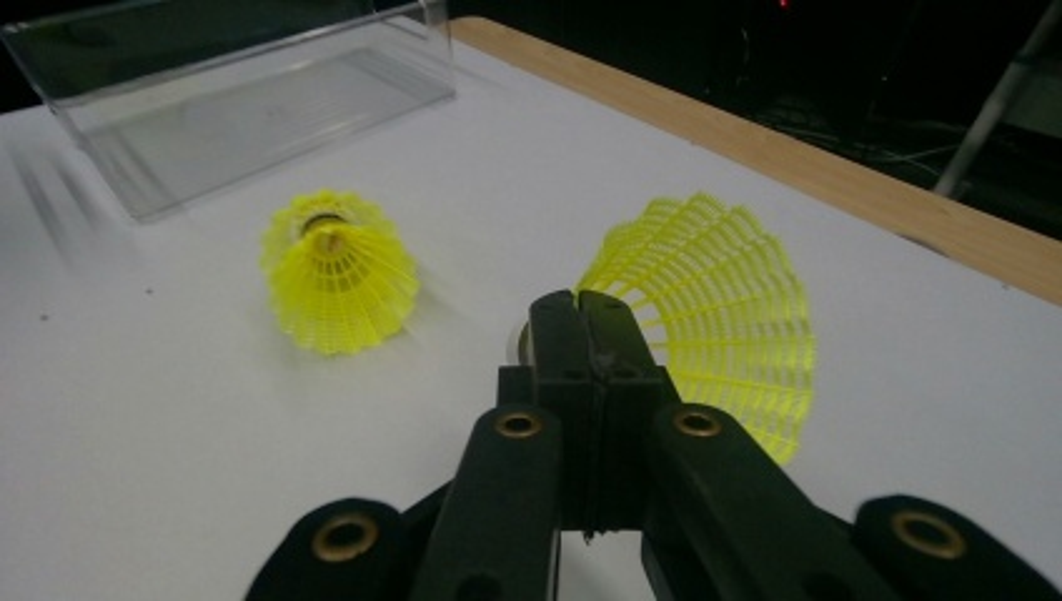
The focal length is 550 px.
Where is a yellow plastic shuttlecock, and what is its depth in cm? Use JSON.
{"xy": [336, 261], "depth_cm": 27.2}
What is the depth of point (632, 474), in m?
0.083
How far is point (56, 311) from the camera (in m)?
0.278
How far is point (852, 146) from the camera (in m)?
1.616
